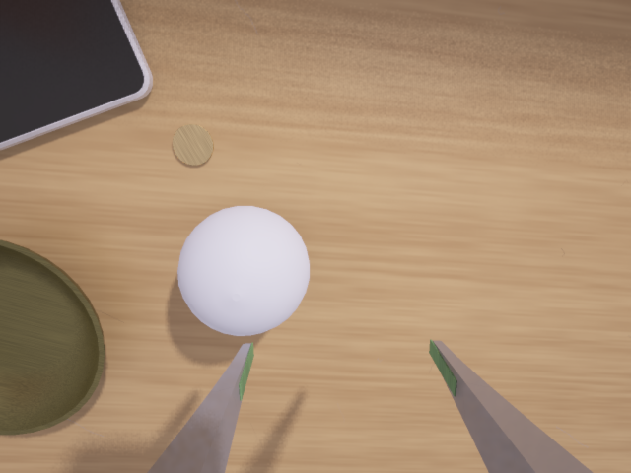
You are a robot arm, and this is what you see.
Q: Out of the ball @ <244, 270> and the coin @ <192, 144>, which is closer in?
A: The ball
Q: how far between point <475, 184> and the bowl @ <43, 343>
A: 28.4 cm
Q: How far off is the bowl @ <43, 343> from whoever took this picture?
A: 22.5 cm
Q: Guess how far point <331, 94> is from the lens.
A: 19.9 cm
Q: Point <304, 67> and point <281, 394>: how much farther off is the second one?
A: 5.5 cm
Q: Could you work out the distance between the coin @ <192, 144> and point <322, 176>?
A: 7.5 cm
